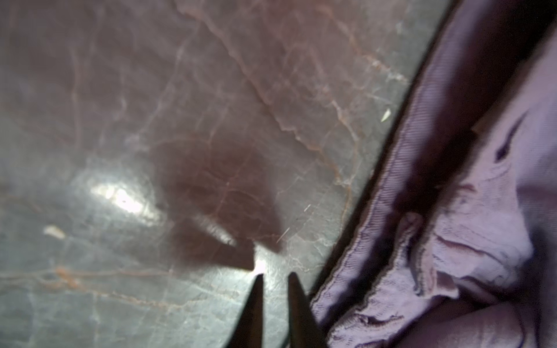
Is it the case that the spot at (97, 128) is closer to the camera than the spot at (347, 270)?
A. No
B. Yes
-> B.
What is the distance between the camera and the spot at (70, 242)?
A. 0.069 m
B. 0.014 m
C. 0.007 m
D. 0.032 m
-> A.
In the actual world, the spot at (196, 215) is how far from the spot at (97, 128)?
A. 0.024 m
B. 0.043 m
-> B.
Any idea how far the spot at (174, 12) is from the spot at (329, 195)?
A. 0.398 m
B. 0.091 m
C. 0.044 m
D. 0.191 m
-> B.
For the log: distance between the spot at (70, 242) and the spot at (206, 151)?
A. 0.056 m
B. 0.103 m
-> A.
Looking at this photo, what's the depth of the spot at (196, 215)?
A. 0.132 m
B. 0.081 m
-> B.
